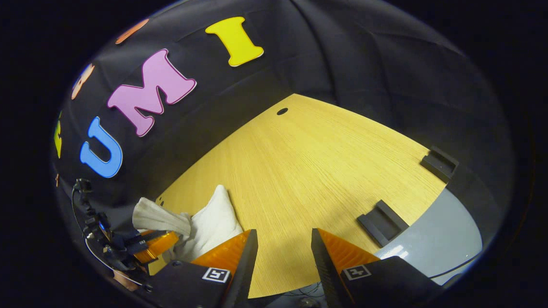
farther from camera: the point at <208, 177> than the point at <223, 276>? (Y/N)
Y
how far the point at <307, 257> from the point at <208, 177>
51.0 centimetres
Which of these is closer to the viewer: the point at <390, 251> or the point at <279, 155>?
the point at <390, 251>
